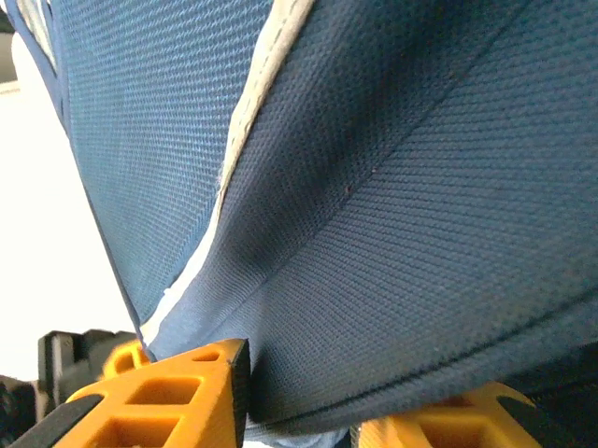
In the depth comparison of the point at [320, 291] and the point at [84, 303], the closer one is the point at [320, 291].
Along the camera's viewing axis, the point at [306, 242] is 7.5 centimetres out.
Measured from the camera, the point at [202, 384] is 6.9 centimetres away.
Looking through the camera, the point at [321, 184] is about 6.7 centimetres away.
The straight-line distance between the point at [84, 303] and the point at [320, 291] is 74.3 centimetres.
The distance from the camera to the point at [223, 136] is 7.6 centimetres.
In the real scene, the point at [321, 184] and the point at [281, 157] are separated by 0.9 centimetres, point to point.
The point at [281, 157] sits 6.6 centimetres from the camera.
